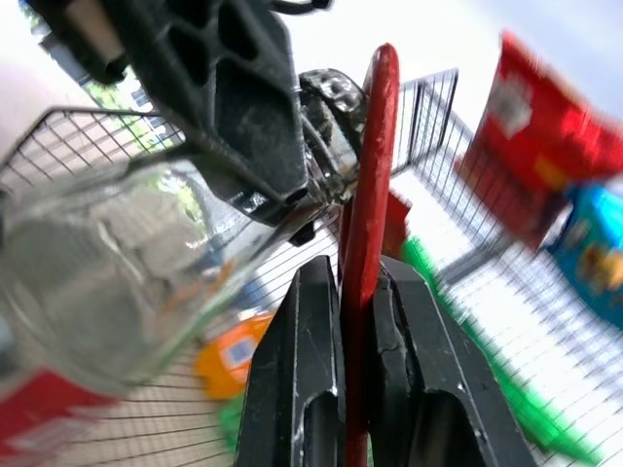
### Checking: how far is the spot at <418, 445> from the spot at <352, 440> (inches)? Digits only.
0.6

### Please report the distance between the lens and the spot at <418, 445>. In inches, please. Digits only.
2.3

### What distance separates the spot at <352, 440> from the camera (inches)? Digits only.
2.8

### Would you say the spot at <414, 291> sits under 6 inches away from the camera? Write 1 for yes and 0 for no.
1

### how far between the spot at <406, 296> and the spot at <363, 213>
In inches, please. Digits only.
0.7

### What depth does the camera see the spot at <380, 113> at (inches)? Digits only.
2.9

